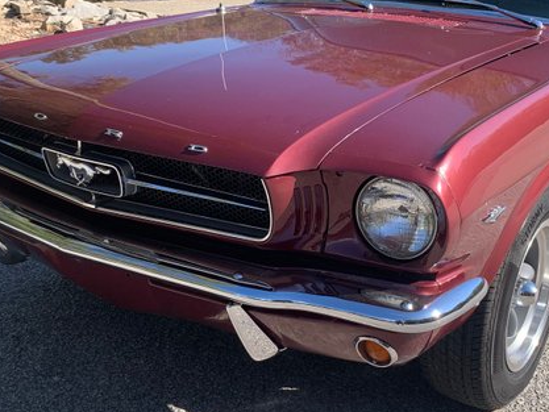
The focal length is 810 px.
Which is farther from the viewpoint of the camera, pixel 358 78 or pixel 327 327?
pixel 358 78

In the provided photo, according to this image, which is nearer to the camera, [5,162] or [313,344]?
[313,344]

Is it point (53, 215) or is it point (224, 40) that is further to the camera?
point (224, 40)

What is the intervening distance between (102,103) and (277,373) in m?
1.17

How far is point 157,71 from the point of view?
2694mm

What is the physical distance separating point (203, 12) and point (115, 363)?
1.90m

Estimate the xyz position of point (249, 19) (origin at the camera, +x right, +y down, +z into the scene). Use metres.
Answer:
(-0.11, -0.82, 3.55)

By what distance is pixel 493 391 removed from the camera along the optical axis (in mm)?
2524

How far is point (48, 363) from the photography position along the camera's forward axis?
297 cm

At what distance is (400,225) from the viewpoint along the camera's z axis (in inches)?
80.9

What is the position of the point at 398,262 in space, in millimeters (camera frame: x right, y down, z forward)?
(321, 147, 2096)

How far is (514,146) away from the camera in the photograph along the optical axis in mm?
2235

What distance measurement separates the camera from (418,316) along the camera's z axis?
2.01 metres

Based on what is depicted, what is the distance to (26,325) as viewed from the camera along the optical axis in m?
3.23

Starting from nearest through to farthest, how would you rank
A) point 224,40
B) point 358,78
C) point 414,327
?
point 414,327, point 358,78, point 224,40

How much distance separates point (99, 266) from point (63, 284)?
124 centimetres

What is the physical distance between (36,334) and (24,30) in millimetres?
7632

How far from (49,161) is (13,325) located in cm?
97

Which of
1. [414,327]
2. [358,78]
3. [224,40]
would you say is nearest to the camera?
[414,327]

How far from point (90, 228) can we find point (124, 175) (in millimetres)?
244

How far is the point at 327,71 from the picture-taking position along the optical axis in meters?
2.62

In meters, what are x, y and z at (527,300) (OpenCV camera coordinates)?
(0.85, 0.32, 2.71)

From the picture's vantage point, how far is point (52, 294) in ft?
11.4
